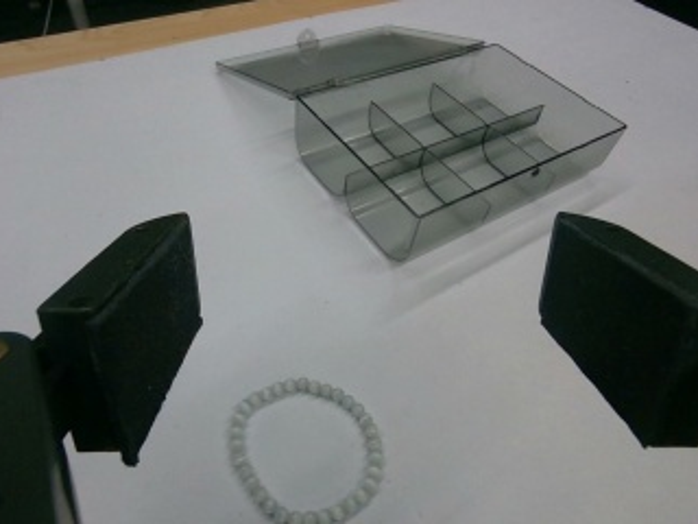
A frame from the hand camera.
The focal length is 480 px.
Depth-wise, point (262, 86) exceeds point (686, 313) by 26.6 cm.
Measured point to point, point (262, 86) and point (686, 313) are 31.8 cm apart.
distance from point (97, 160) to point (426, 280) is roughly 23.0 cm
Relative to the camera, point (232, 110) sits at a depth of 36.3 cm.
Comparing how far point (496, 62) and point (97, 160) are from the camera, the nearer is point (97, 160).
